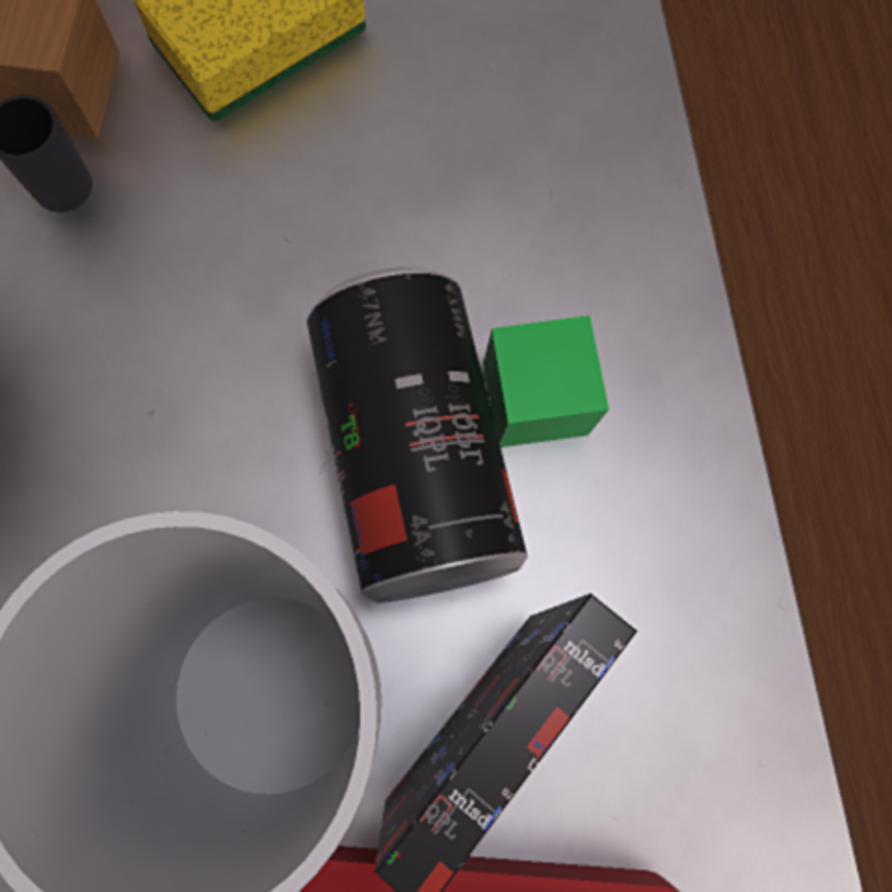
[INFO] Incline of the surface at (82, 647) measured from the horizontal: 89 degrees
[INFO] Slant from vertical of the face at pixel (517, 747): 90 degrees
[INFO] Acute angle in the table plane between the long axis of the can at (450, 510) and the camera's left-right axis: 77 degrees
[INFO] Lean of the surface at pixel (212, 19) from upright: 90 degrees
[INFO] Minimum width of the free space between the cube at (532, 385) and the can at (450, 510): 4 millimetres
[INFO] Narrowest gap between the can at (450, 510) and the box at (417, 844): 18 millimetres
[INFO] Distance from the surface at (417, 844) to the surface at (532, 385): 182 millimetres
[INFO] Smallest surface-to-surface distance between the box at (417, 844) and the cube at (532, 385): 74 millimetres
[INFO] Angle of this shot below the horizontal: 76 degrees
